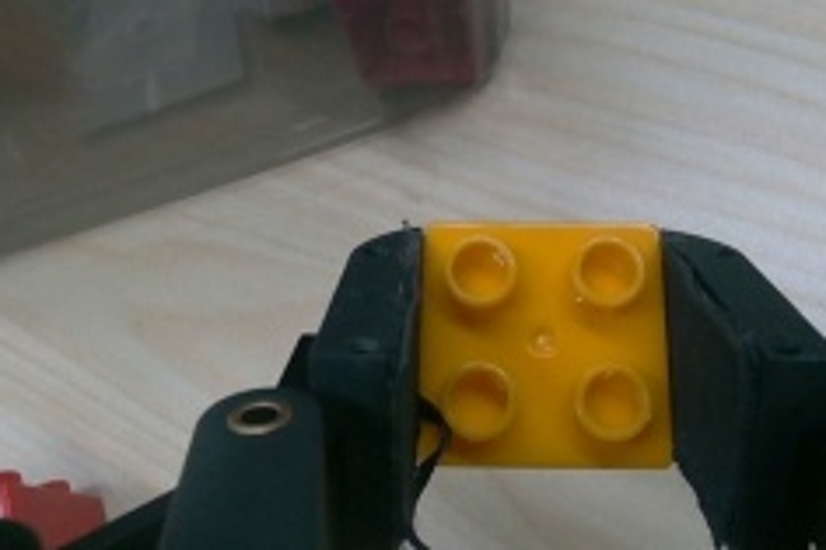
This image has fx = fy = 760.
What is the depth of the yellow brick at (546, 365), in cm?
9.9
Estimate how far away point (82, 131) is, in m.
0.214
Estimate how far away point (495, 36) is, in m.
0.190
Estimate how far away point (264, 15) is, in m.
0.204
